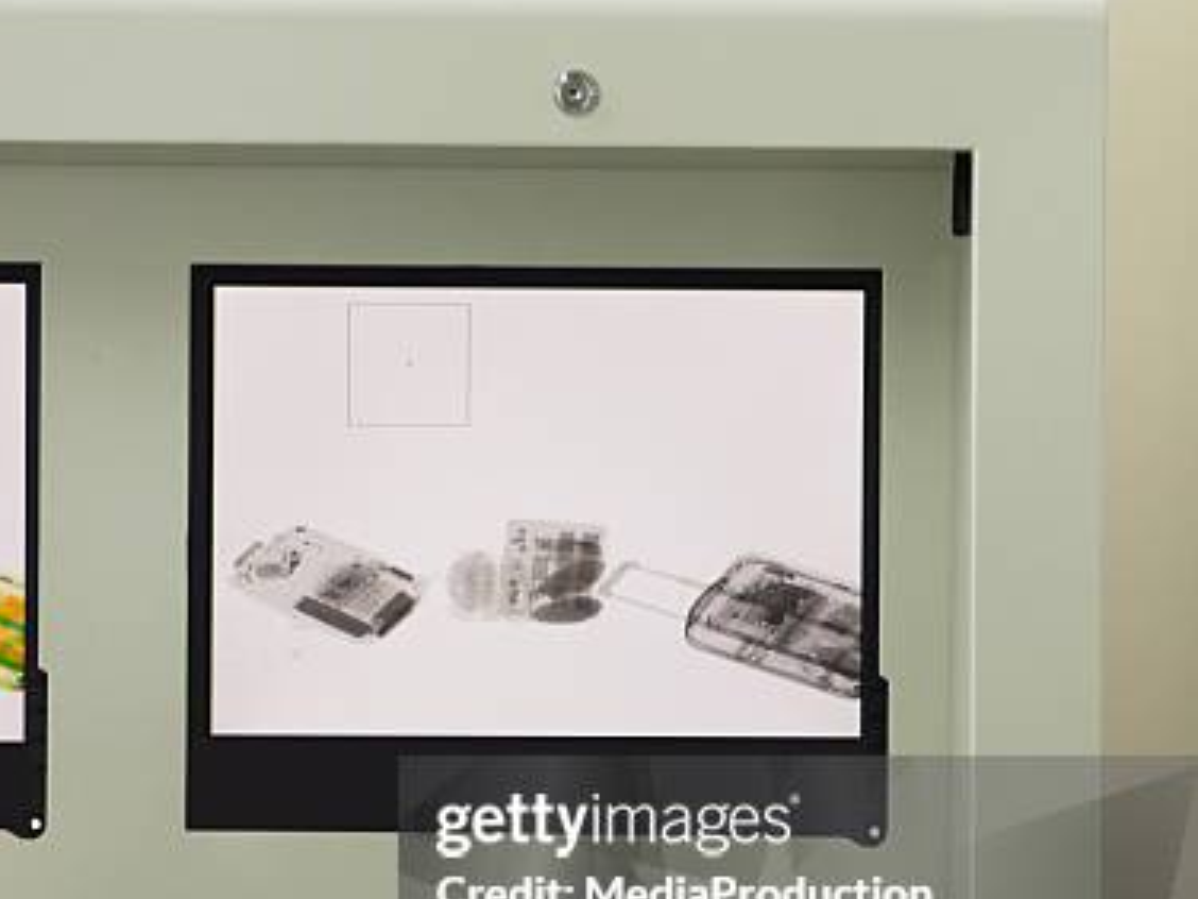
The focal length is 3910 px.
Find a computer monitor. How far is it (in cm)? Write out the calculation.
Location: (527, 524)
Opposite edges: (195, 569), (877, 473)
Apparent size = sqrt((877 - 195)^2 + (569 - 473)^2) = 689 px
Real size ≈ 41.9 cm
Distance = focal length * real size / apparent size = 3910 * 41.9 / 689 = 237.8 cm
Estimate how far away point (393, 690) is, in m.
2.388
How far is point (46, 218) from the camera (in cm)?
237.8
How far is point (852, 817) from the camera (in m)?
2.382
